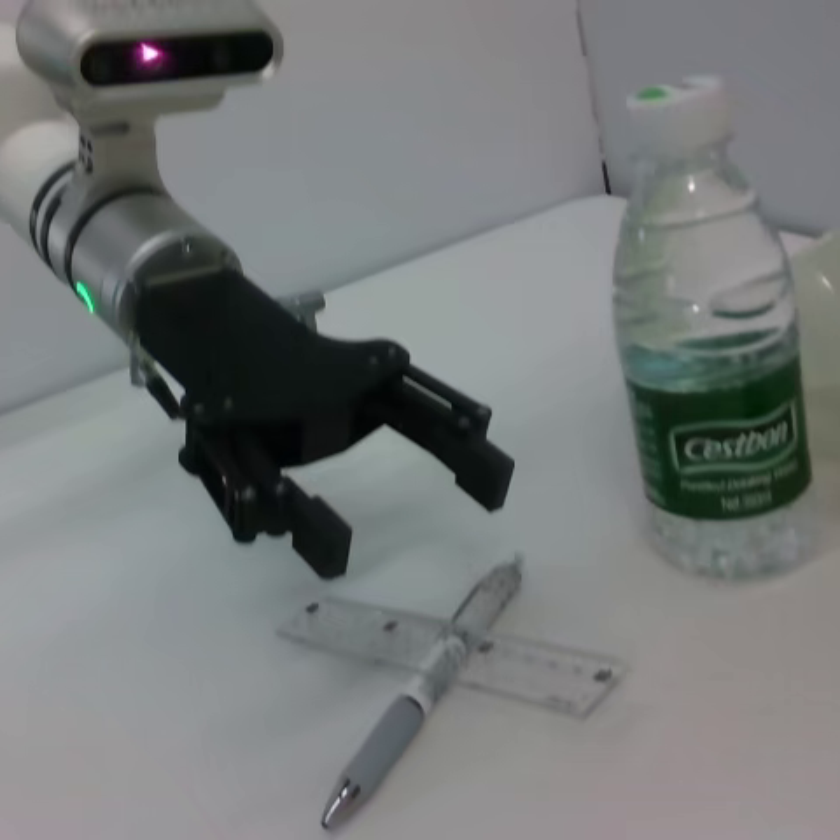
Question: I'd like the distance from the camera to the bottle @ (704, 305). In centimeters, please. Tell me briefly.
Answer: Somewhere near 34.8 cm.

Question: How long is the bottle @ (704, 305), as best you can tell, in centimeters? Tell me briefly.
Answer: 17.4 cm, roughly.

